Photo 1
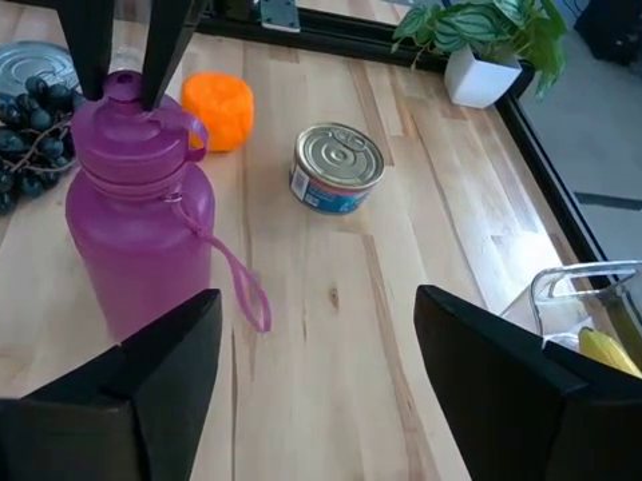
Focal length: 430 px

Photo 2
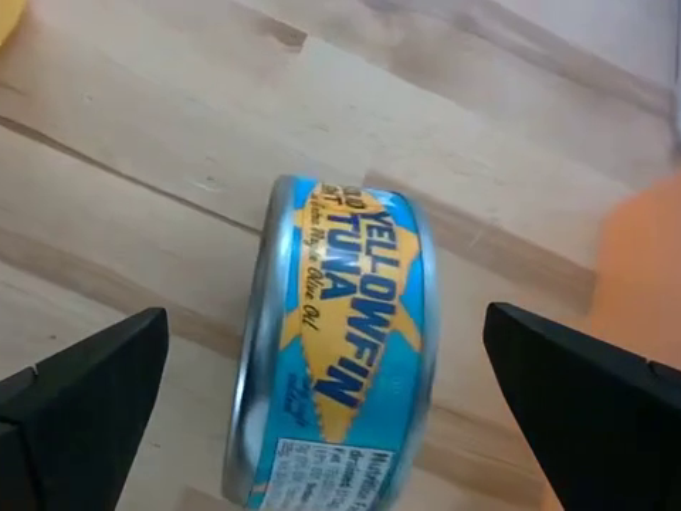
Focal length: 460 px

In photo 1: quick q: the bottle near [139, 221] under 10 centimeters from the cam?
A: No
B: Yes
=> A
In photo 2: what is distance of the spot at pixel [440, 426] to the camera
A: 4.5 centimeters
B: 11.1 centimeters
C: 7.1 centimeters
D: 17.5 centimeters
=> D
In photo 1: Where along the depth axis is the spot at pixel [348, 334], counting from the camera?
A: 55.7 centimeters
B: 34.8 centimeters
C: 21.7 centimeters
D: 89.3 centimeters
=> B
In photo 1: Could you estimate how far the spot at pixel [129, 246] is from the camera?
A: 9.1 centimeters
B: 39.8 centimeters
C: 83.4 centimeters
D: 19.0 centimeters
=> D
